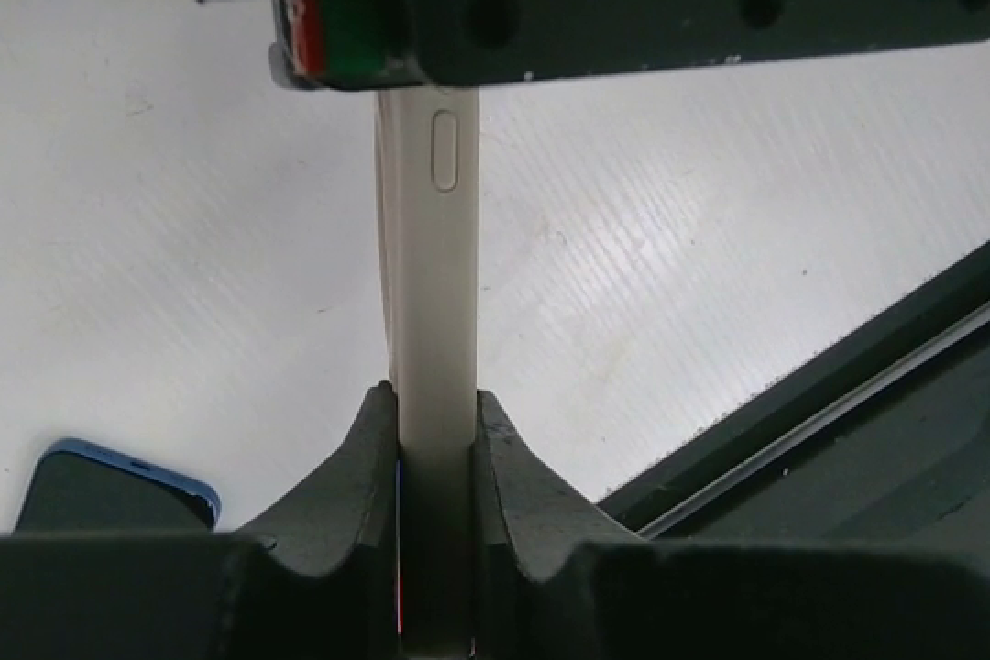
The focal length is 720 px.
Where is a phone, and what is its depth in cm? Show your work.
Position in the image: (90, 488)
Edge pixels: (29, 486), (205, 484)
Apparent size = sqrt((205 - 29)^2 + (486 - 484)^2) = 176 px
Physical size ≈ 6.5 cm
Depth = focal length * physical size / apparent size = 720 * 6.5 / 176 = 26.6 cm
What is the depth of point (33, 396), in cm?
26.8
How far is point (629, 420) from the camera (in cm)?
28.9
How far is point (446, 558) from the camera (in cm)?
11.5
